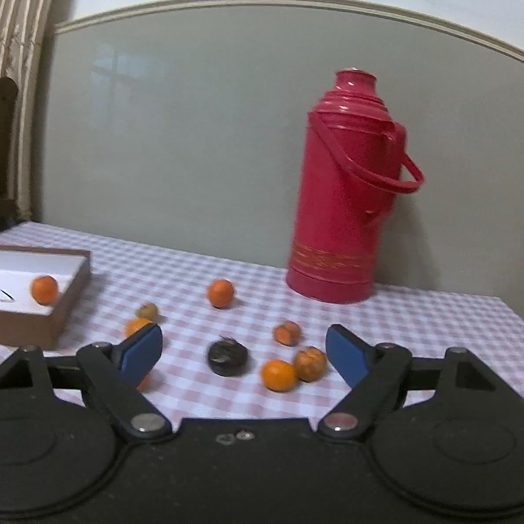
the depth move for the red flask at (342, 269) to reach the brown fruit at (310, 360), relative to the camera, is closer
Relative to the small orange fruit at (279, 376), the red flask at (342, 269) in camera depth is farther.
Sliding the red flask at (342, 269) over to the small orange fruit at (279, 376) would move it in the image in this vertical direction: down.
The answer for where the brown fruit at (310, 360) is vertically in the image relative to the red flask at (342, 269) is down.
